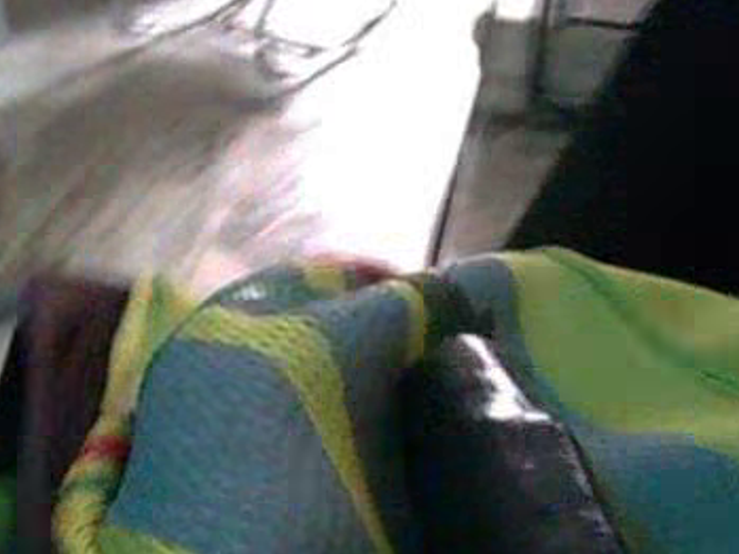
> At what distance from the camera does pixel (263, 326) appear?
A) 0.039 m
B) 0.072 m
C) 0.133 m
B
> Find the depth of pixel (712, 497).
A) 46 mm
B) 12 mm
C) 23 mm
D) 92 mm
D
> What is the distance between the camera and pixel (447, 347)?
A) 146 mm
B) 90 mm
B
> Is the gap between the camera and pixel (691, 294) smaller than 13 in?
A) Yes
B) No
A
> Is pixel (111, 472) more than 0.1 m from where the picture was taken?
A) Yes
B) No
B
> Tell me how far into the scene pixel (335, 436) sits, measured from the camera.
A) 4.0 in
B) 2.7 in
B
